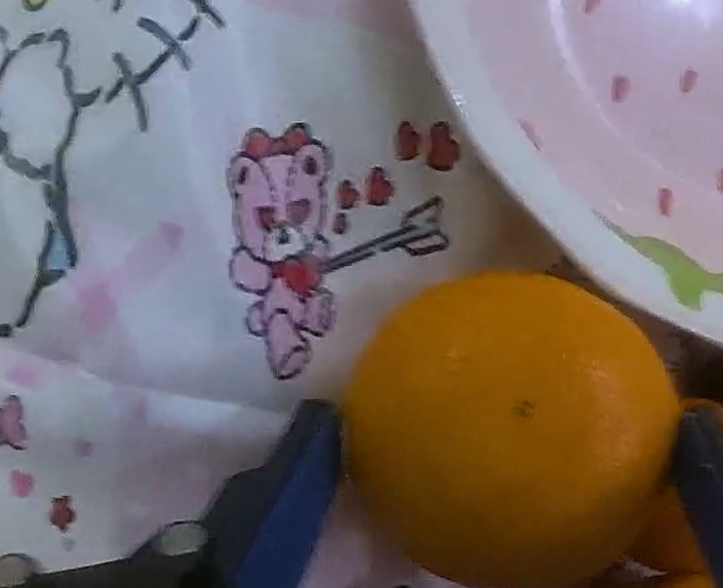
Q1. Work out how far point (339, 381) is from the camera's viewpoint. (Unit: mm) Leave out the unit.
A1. 133

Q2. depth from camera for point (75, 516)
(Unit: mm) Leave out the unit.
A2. 115

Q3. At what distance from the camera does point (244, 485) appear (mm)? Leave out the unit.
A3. 95

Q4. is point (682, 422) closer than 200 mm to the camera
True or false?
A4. True.

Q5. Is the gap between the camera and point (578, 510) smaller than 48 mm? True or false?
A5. False.

